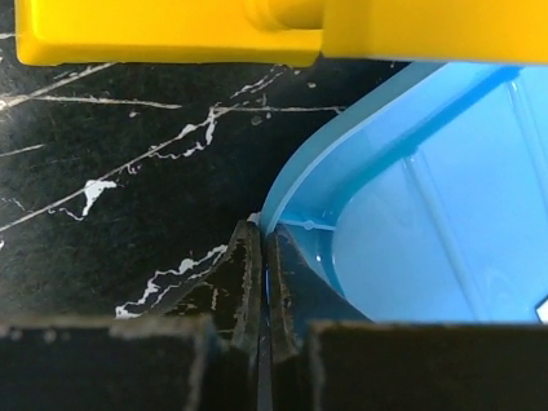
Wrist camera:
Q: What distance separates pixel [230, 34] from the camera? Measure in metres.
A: About 0.123 m.
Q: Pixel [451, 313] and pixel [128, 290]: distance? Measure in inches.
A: About 4.3 in.
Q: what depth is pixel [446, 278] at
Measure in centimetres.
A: About 17.1 cm.
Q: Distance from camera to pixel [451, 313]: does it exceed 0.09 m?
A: Yes.
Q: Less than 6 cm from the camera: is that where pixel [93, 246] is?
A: No.
